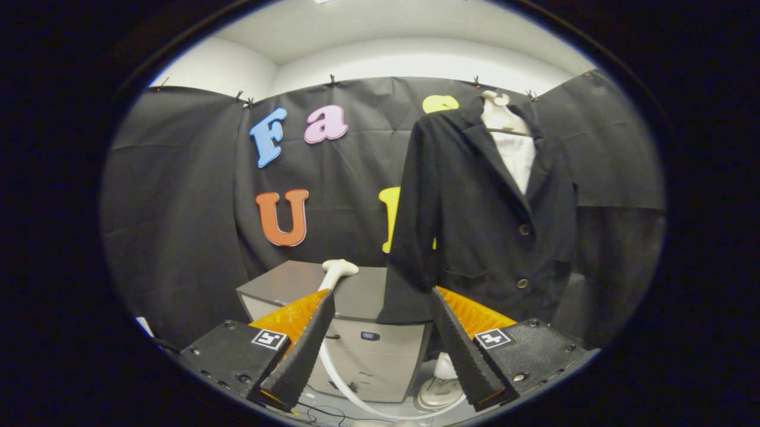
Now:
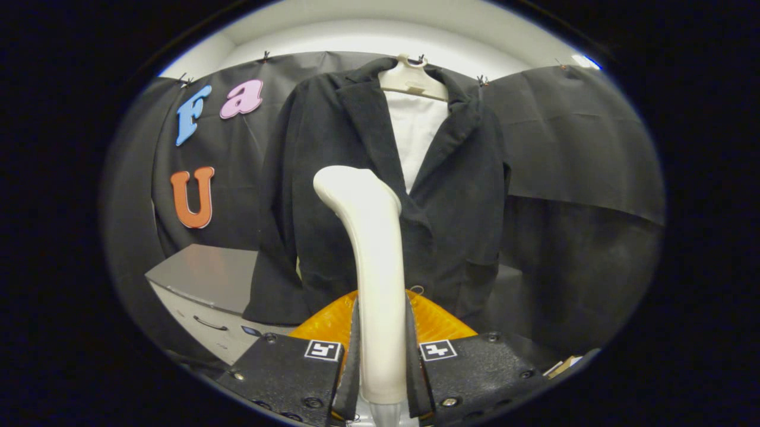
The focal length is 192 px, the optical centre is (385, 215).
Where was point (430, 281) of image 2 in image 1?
[531, 276]
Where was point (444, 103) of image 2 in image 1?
[530, 139]
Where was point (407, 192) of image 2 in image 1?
[522, 214]
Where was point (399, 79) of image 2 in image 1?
[493, 118]
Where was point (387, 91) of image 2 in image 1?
[492, 132]
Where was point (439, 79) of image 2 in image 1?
[520, 115]
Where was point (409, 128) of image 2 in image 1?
[513, 163]
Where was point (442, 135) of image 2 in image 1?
[536, 168]
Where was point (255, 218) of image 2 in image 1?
[355, 237]
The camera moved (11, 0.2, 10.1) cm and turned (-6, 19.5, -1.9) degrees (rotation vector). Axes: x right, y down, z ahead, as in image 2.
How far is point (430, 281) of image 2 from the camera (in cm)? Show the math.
In image 1: (531, 276)
Lens distortion: too large to triangulate
Depth ≈ 27.4 cm
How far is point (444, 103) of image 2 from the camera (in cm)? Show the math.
In image 1: (530, 139)
Lens distortion: too large to triangulate
Depth ≈ 26.3 cm
